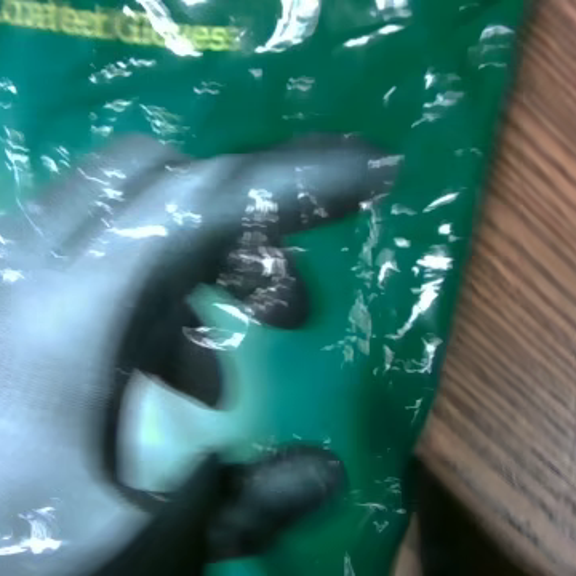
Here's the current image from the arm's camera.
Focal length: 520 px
* **left or right from the jaws to the green packet at (146, 194):** left
* **lens-to-green packet at (146, 194) distance:** 0.091 meters
